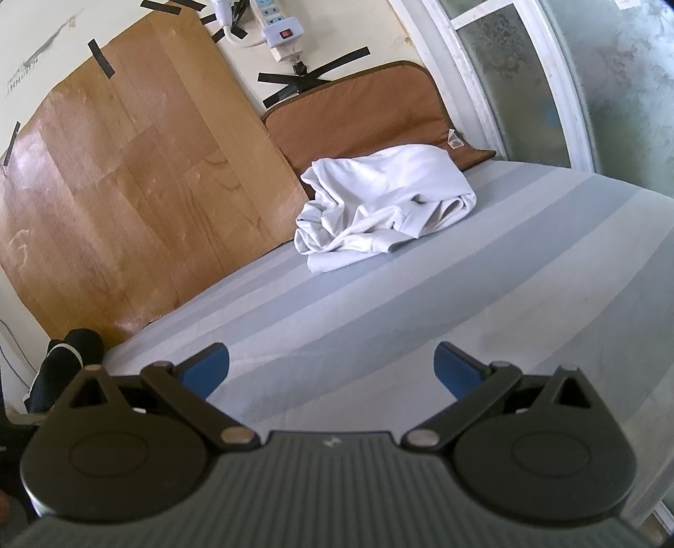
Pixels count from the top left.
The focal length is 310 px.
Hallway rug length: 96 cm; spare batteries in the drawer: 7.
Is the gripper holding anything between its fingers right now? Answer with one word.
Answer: No
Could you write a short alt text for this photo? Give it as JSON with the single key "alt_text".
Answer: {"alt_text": "An open gripper facing a striped grey sheet with a crumpled white cloth near a wall"}
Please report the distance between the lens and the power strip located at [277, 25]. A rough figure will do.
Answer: 360 millimetres.
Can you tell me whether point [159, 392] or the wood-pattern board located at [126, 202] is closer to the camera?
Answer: Point [159, 392].
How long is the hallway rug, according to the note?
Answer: The hallway rug is 96 cm long.
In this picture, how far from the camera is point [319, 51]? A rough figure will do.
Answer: 396 millimetres.
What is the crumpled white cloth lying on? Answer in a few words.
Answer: a striped sheet
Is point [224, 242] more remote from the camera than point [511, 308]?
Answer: Yes.
